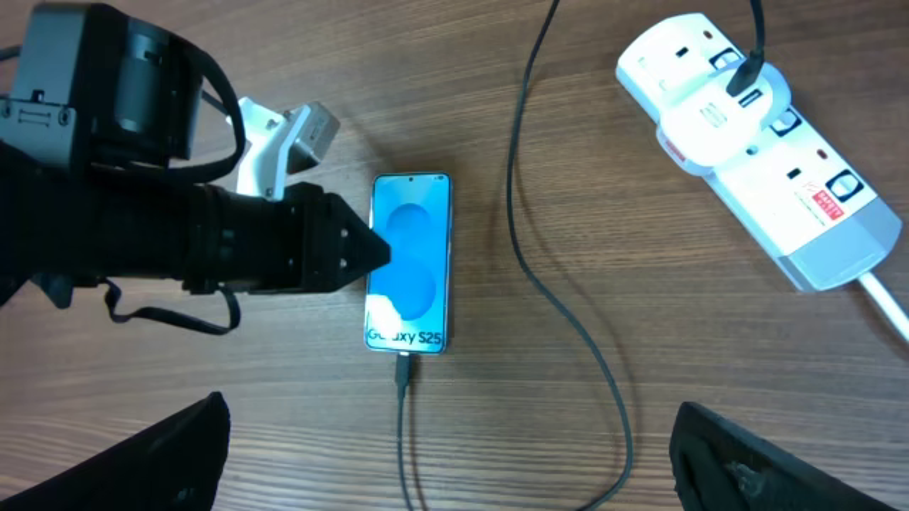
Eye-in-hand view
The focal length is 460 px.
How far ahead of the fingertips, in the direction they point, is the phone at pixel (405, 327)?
0.244 m
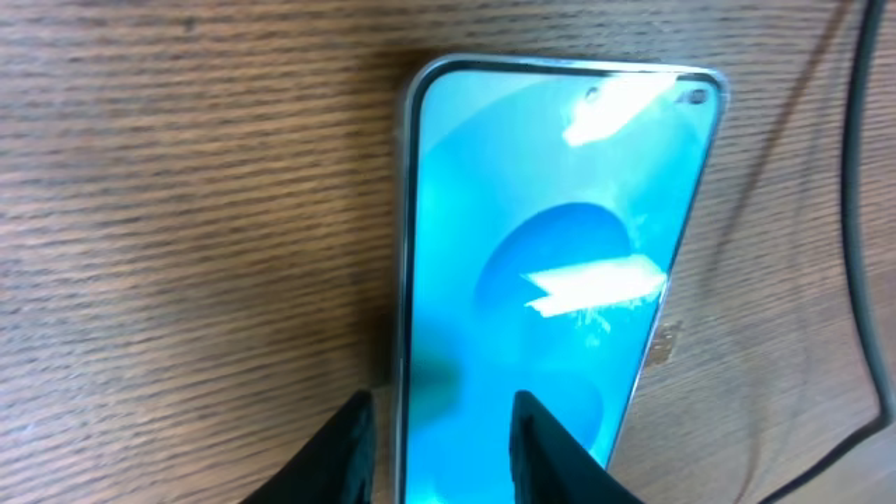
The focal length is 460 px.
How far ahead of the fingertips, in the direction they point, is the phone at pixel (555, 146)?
0.013 m
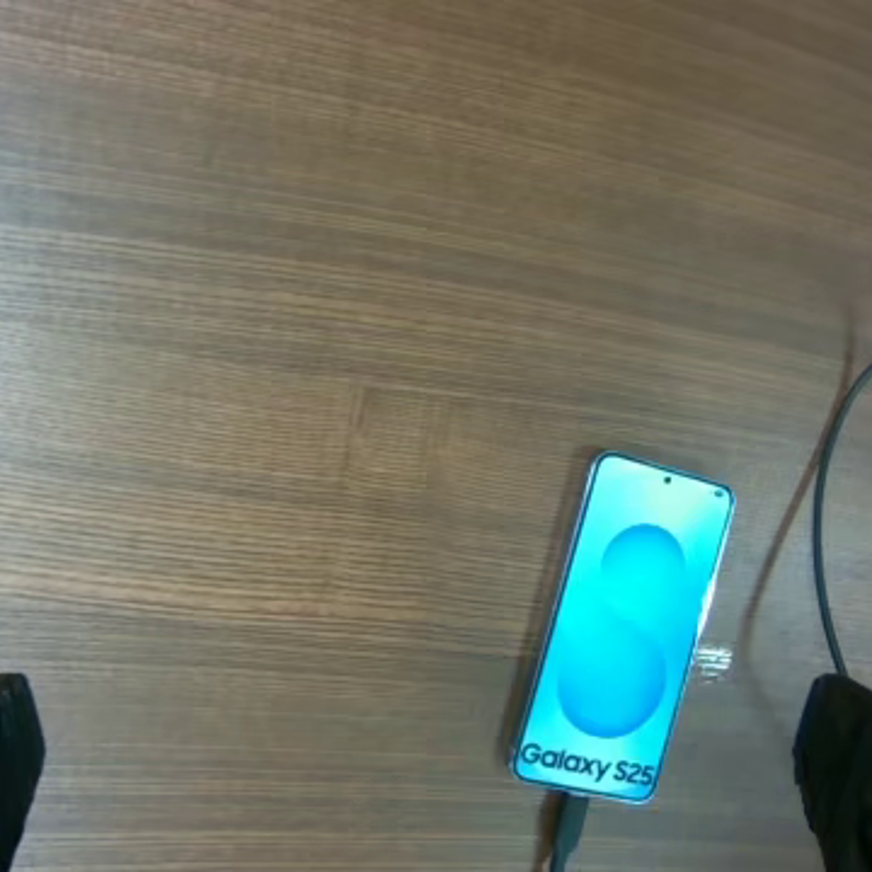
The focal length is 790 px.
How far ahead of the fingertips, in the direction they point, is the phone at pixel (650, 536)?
0.217 m
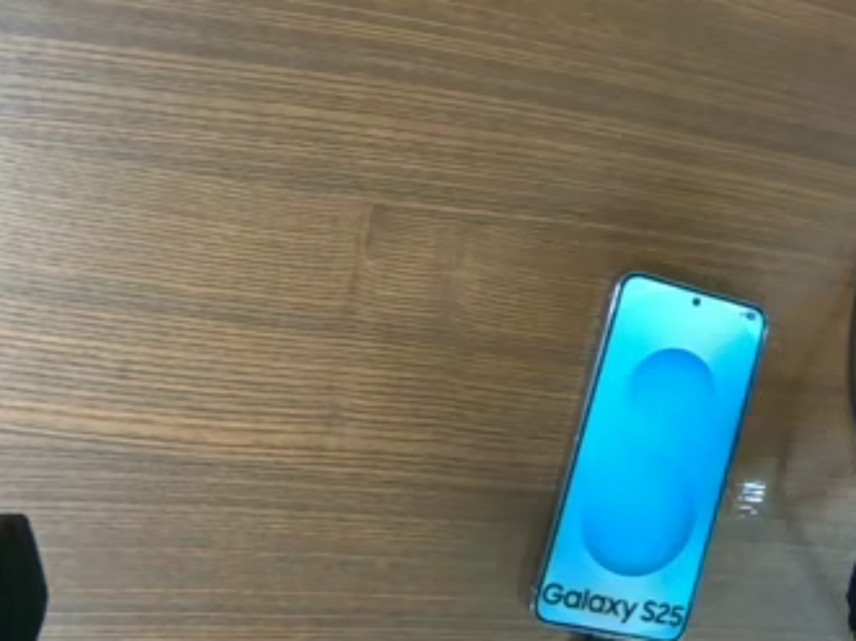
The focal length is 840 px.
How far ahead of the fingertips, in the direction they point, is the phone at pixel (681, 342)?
0.222 m
